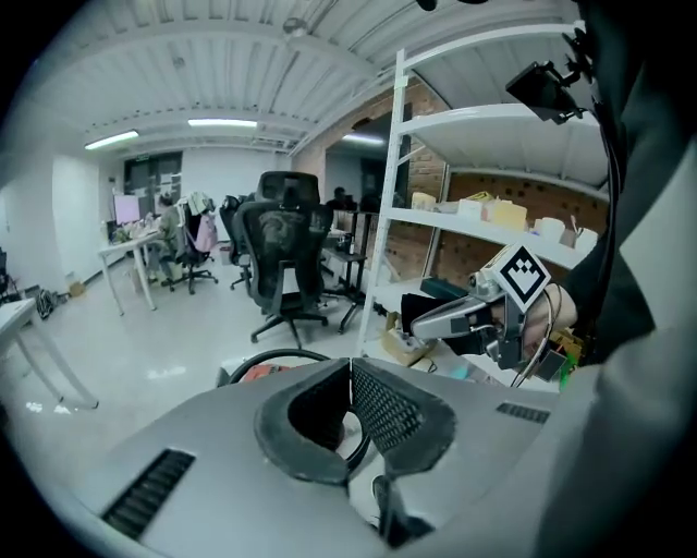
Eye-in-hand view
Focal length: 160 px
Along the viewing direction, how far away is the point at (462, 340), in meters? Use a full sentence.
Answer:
The distance between the lens and the point at (462, 340) is 0.21 meters.
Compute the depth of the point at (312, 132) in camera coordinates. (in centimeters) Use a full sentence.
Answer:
The range from the camera to the point at (312, 132) is 259 centimeters.
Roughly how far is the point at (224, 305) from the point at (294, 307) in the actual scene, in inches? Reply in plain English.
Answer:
Straight-line distance, the point at (224, 305) to the point at (294, 307): 44 inches.
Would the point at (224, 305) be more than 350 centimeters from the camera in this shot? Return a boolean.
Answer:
False
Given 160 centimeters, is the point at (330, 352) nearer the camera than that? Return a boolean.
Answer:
True
